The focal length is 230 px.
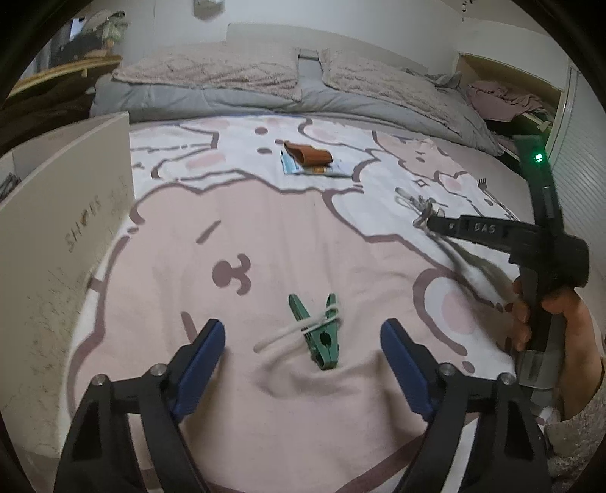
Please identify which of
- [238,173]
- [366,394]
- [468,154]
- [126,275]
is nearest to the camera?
[366,394]

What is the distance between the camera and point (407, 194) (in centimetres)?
30.0

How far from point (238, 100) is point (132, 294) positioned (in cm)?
70.7

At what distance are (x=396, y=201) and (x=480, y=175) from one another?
21.37 inches

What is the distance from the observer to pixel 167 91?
1.639ft

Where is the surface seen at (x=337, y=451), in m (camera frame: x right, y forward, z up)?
(0.018, 0.086, -0.095)

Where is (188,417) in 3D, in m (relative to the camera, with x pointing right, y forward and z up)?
(-0.058, 0.089, -0.080)

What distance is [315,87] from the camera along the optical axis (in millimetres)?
667

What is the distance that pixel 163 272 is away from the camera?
0.151 meters

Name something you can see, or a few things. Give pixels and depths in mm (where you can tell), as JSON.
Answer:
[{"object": "green clothespin", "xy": [320, 333], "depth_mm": 133}, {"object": "white shoe box", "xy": [64, 235]}]

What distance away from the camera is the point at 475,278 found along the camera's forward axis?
19.2cm

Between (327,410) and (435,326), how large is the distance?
9.9cm

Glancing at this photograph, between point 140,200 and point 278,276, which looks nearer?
point 278,276

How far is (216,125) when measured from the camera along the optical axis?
0.384 metres

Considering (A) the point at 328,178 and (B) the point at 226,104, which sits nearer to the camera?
(A) the point at 328,178

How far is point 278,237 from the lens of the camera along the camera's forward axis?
0.196 metres

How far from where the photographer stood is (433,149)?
1.629 ft

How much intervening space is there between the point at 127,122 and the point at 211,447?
296mm
